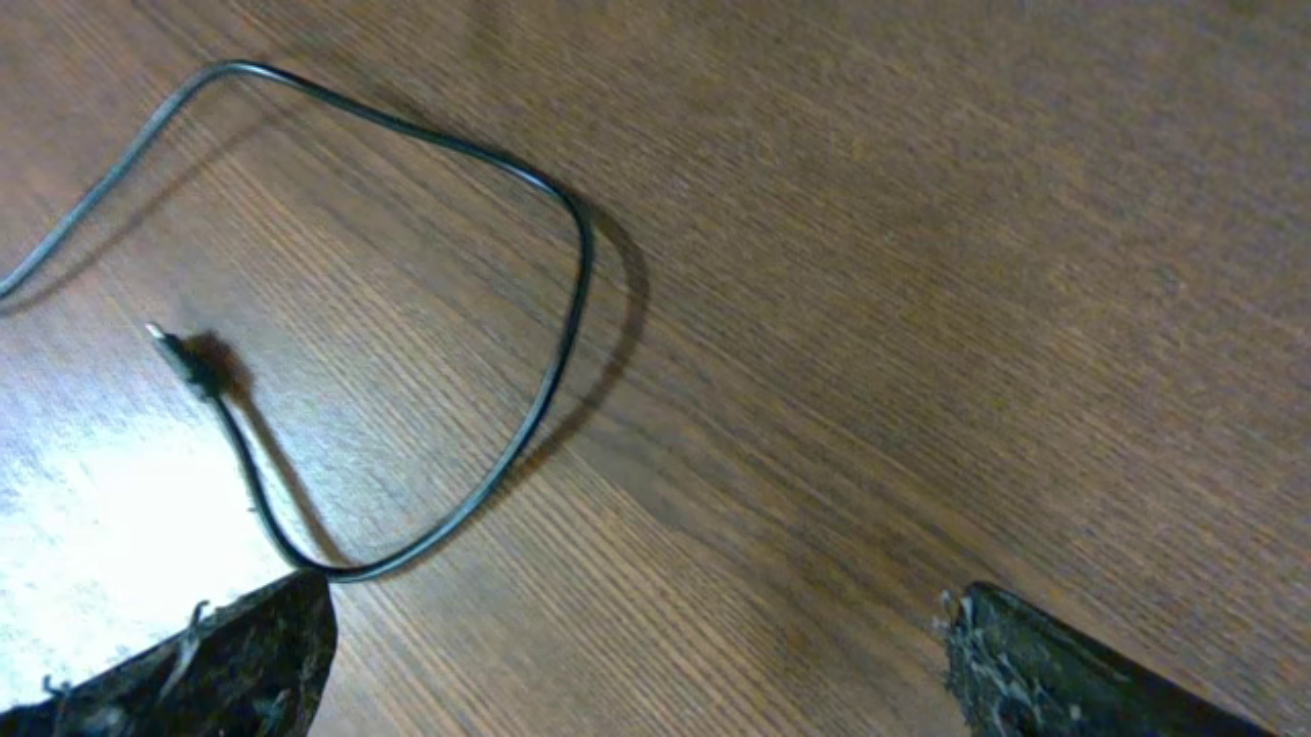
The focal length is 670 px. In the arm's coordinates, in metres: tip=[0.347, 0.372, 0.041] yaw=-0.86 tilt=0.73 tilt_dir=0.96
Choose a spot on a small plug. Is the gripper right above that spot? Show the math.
Small plug: pixel (189, 365)
Where the gripper would land: (696, 593)
Gap right in the picture ≈ -0.137 m
Gap up in the picture ≈ 0.054 m
Picture right, in the arm's axes = (cos(yaw), sin(yaw)) = (cos(-0.86), sin(-0.86)) = (0.652, -0.758)
Picture up, in the arm's axes = (-sin(yaw), cos(yaw)) = (0.758, 0.652)
Move = gap right * picture right + gap up * picture up = -0.137 * (0.652, -0.758) + 0.054 * (0.758, 0.652) = (-0.048, 0.139) m
Target = tip + move = (0.347, 0.372) + (-0.048, 0.139) = (0.299, 0.511) m
Length of the move = sqrt((-0.048)^2 + 0.139^2) = 0.147 m
Lined up (within 0.02 m)? 0.147 >= 0.02, so no
